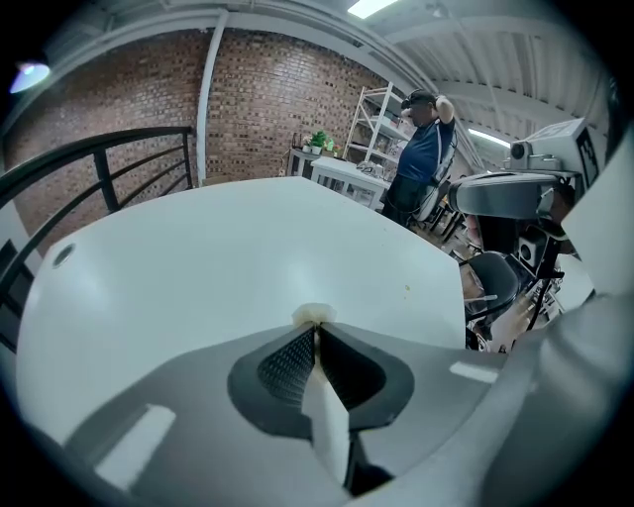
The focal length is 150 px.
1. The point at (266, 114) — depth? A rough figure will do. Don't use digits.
Sixty-two inches.
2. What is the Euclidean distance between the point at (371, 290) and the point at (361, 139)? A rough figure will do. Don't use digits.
One hundred sixteen inches.
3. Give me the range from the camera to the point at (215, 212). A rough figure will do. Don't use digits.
Nine inches.
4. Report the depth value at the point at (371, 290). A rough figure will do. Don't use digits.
Seven inches.
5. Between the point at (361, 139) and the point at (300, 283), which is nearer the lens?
The point at (300, 283).
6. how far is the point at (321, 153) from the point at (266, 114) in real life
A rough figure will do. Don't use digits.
Thirty-nine inches.
